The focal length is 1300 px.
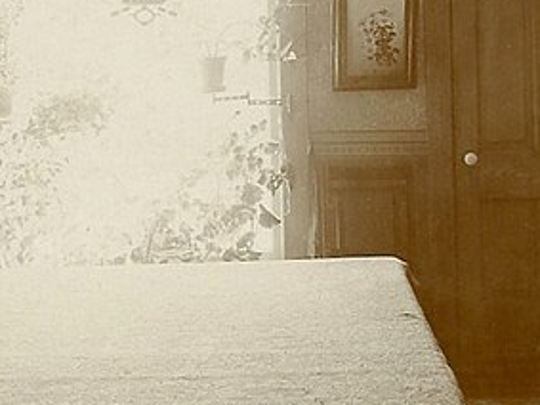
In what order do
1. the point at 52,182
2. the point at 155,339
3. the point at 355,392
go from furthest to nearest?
the point at 52,182 > the point at 155,339 > the point at 355,392

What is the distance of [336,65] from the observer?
674 centimetres

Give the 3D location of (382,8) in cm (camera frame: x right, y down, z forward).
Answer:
(59, -101, 671)

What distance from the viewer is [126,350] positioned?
358cm

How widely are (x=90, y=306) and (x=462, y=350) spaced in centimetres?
319

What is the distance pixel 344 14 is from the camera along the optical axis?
671 cm

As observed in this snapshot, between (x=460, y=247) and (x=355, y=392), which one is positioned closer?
(x=355, y=392)

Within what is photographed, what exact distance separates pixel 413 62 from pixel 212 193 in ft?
4.12

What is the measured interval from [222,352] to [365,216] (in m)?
3.41

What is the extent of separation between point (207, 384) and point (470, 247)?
3827mm

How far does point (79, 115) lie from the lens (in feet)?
21.6

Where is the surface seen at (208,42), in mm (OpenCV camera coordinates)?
(-318, -830, 6737)

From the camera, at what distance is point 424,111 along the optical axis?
6787 mm

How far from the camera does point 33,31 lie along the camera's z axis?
6.84 meters

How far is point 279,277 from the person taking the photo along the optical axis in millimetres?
4430

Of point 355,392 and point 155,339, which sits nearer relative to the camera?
point 355,392

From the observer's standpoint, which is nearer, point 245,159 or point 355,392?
point 355,392

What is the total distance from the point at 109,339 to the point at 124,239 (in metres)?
2.96

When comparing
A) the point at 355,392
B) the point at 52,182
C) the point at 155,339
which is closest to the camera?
the point at 355,392

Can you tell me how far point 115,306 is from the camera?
13.6 feet

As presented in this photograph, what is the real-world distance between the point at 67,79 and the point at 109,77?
216mm

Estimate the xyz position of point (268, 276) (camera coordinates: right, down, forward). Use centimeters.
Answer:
(-1, 25, 447)

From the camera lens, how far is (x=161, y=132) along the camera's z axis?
6747 mm
